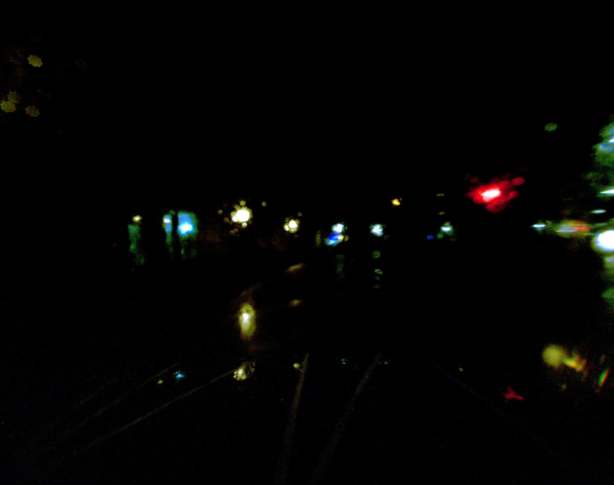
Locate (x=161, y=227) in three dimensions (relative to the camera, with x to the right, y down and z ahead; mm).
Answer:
(-7809, -939, 11476)

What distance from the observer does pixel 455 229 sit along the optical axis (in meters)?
43.2

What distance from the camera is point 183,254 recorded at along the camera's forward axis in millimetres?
13907

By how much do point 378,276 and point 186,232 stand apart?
478 inches

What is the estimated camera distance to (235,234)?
726 inches

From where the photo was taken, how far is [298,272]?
1244 centimetres

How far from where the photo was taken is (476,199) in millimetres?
5651

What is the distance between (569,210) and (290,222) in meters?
61.8

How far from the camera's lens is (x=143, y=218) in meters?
10.4

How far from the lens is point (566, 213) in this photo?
149 feet

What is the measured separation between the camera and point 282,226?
86.2ft

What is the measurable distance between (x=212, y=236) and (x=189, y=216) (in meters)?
2.48

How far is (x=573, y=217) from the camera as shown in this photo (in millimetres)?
47045

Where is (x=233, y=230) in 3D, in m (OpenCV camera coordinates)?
(-6.36, -1.19, 18.36)

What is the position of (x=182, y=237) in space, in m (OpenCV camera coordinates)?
(-7.58, -0.42, 13.01)
